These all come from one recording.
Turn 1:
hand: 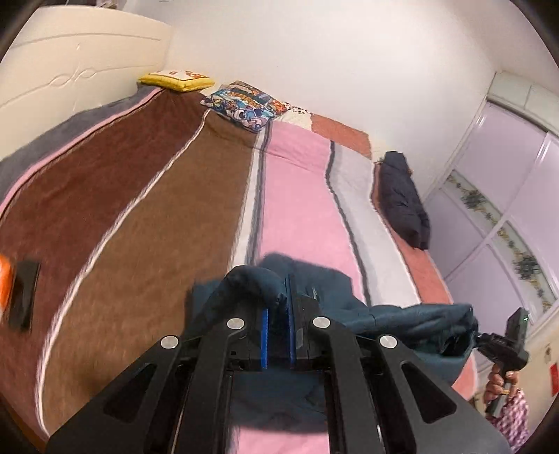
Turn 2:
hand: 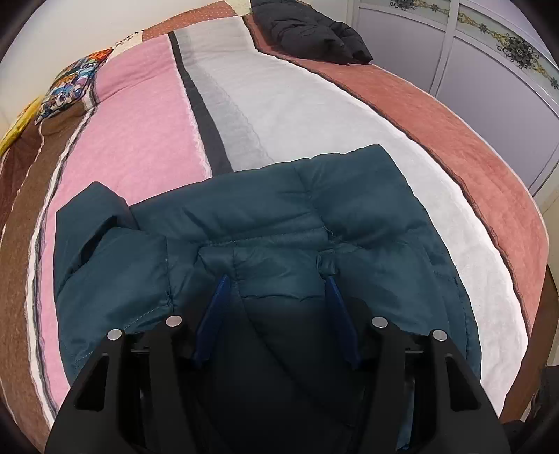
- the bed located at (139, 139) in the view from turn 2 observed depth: 30.3cm
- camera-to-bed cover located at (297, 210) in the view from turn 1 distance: 75.2cm
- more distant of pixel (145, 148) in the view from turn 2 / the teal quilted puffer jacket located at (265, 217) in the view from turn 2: pixel (145, 148) in the view from turn 2
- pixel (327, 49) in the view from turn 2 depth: 49.4cm
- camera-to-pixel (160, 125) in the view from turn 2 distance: 32.2cm
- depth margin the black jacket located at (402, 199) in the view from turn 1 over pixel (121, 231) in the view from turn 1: 70.0cm
